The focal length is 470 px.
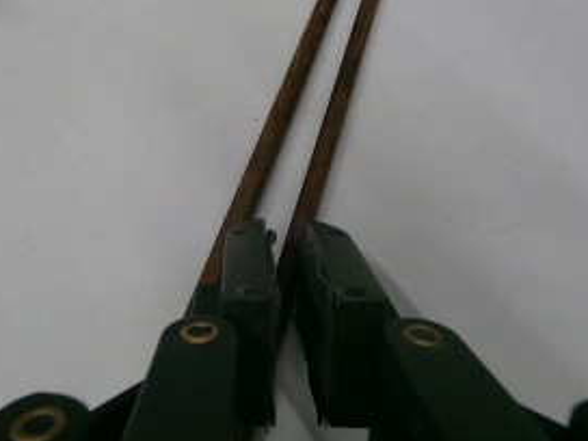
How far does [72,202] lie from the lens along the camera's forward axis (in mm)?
120

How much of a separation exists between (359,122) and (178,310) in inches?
2.73

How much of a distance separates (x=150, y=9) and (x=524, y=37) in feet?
0.365

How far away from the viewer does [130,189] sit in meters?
0.122

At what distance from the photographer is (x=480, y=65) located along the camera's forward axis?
0.452 ft

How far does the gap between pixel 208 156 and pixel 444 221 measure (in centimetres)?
6.2

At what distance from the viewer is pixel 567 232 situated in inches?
4.74

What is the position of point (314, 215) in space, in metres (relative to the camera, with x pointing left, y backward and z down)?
(-0.005, -0.120, -0.001)

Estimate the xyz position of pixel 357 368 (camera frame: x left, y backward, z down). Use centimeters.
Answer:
(-1.0, -7.4, 2.3)

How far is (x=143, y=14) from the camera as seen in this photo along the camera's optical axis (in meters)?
0.144

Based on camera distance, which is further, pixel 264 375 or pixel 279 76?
pixel 279 76

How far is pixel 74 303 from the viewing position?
0.110 metres

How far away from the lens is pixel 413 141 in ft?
0.423

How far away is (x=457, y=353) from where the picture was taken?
6.7 cm

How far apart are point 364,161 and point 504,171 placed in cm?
3.5

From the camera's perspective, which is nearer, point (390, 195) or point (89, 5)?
point (390, 195)

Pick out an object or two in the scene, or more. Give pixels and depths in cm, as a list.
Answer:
- brown chopsticks [284,104]: 13.1 cm

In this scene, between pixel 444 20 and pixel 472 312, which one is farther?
pixel 444 20
